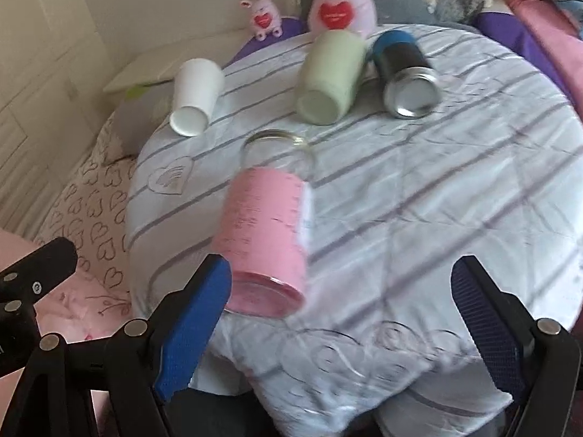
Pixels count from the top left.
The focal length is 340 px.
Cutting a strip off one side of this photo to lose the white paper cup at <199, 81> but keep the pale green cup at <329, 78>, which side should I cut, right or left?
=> Left
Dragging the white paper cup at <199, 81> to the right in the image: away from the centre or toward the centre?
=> Toward the centre
